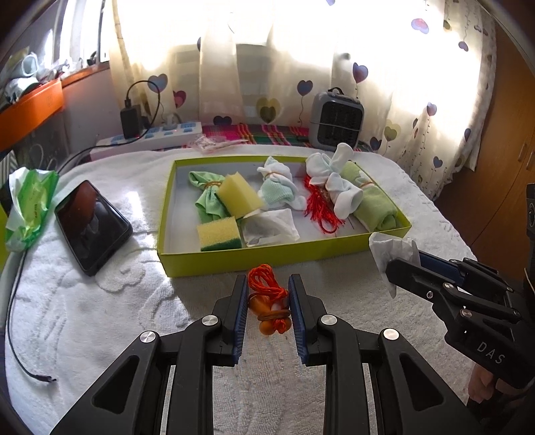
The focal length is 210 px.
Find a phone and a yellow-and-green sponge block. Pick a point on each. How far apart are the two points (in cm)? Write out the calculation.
Phone: pixel (93, 227), depth ≈ 17.2 cm
Yellow-and-green sponge block: pixel (220, 234), depth ≈ 16.5 cm
Gap in the image plane ≈ 15.8 cm
Depth gap = 17.2 - 16.5 = 0.7 cm
Straight-line distance = √(gap in the image plane² + depth gap²) = √(15.8² + 0.7²) = 15.8 cm
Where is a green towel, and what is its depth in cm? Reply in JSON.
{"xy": [376, 212], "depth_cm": 21.4}
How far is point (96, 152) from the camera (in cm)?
29.2
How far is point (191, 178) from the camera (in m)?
0.23
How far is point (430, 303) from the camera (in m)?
0.18
